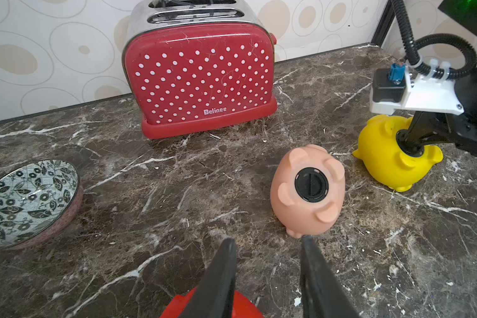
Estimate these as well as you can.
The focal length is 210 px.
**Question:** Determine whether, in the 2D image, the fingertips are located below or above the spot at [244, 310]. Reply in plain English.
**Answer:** In the 2D image, the fingertips are above the spot at [244, 310].

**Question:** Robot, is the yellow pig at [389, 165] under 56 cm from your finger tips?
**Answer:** Yes.

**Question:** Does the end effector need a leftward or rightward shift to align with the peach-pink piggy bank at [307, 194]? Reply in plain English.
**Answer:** Looks like right.

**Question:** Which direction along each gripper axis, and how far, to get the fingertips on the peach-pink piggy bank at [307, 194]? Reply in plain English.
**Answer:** You'd move 5.2 cm to the right, 10.2 cm down and 14.5 cm forward.

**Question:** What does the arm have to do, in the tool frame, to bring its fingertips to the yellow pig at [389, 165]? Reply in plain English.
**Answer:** The TCP reaches the yellow pig at [389, 165] after a tool-frame translation of 19.4 cm to the right, 10.8 cm down and 21.3 cm forward.

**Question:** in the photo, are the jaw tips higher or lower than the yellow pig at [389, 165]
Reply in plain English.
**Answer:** The jaw tips are lower in the photo.

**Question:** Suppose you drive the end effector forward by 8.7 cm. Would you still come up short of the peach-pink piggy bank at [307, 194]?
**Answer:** Yes.

